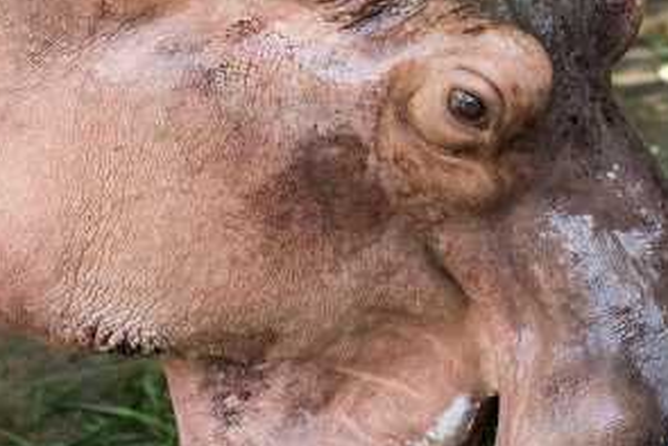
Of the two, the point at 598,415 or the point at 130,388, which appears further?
the point at 130,388

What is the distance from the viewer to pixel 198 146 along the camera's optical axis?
274 cm

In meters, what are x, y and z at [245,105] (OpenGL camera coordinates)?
(-0.11, 0.15, -2.69)

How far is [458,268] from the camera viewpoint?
8.94 feet

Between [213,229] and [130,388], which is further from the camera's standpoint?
[130,388]

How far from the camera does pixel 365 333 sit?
9.35ft

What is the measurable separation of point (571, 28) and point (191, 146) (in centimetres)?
51

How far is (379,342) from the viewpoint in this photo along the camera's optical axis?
2862mm

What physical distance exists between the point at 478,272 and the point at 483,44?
0.31m

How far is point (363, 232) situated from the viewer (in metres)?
2.74

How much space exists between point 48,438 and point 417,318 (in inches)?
62.3

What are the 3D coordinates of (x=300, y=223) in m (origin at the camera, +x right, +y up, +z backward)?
(-0.04, 0.00, -2.74)

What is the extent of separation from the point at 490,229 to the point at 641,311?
22cm

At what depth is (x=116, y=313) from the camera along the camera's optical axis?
2902 millimetres

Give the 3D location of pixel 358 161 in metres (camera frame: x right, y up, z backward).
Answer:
(0.03, 0.08, -2.67)

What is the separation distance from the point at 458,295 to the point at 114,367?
171 centimetres

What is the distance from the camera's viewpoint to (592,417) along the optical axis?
8.60ft

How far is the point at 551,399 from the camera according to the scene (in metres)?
2.65

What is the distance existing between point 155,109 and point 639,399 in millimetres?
718

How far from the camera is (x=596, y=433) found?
8.58 ft
